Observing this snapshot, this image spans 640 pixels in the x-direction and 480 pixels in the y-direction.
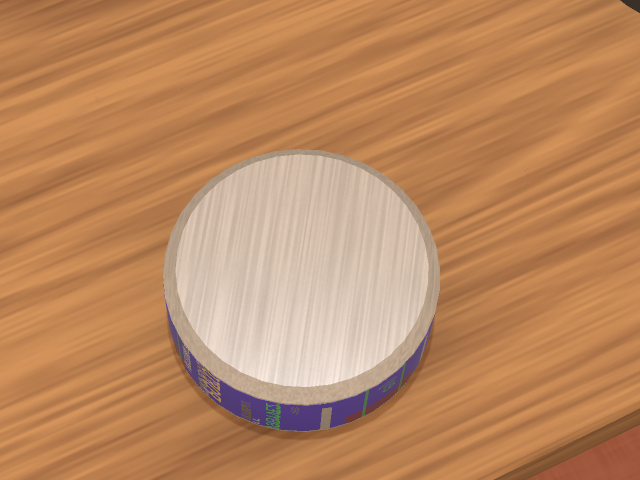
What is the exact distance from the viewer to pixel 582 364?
0.502m

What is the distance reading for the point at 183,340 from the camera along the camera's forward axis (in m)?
0.468

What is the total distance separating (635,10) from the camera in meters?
0.558

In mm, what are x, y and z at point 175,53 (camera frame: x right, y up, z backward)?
(-50, 65, -545)

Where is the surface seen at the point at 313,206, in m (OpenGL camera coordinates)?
(-0.002, 0.010, -0.484)

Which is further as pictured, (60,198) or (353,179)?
(60,198)

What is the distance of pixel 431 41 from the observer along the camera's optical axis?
551mm

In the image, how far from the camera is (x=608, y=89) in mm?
545

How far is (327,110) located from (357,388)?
0.382 ft

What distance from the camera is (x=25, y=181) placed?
0.523 m

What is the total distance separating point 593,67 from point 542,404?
12.7cm

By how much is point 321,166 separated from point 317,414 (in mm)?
78

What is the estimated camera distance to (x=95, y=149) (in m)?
0.529

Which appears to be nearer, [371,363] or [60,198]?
[371,363]

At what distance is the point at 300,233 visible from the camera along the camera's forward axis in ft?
1.575

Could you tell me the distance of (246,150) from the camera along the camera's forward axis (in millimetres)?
531

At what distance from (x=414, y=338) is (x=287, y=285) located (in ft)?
0.136

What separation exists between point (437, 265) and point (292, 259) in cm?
4.5

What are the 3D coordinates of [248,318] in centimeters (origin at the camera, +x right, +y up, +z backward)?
(-2.1, -2.3, -46.8)

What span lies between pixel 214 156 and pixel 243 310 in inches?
3.11
